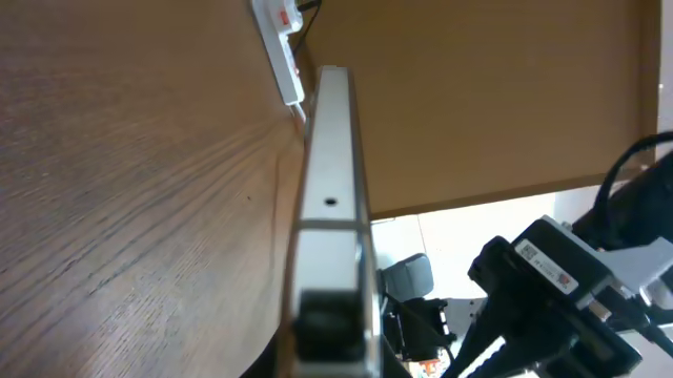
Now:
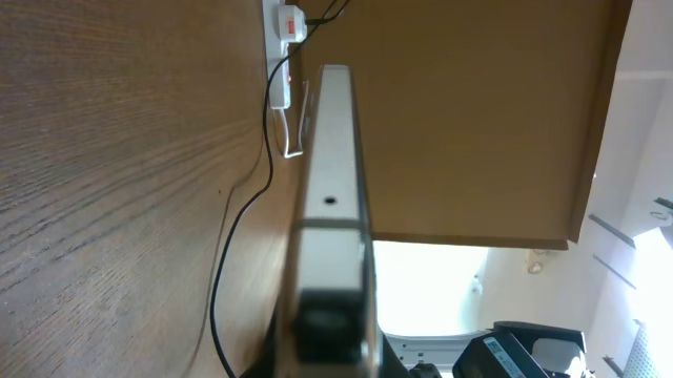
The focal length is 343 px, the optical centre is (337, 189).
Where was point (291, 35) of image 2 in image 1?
[287, 25]
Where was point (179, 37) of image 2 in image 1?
[167, 55]
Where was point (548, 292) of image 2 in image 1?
hidden
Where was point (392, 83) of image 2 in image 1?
[406, 47]
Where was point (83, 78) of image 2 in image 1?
[74, 116]
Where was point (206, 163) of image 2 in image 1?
[227, 172]
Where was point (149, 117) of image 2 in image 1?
[154, 139]
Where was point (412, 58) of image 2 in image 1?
[421, 15]
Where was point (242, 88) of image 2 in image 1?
[249, 91]
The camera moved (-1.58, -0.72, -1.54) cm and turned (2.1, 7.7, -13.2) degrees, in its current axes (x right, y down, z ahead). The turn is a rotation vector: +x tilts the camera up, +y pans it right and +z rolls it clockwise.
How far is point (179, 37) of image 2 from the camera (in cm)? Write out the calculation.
Match in image 1: (167, 55)
Lens distortion: small
With the camera's turn undone = (167, 55) rotated by (-2.1, -7.7, 13.2) degrees = (146, 18)
Parallax in x = 146 - 179 = -33 px
Pixels from centre = 146 - 337 = -191 px
Depth = (focal length · move right - pixels from centre · move ahead) / parallax = (343 · (-1.58) - (-191) · (-1.54)) / (-33) = (-541.94 - 294.14) / (-33) = -836.08 / (-33) = 25.3 cm
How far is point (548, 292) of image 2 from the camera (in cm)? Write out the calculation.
Match in image 1: hidden, so can't triangulate
Depth by eye ≈ 287.6 cm
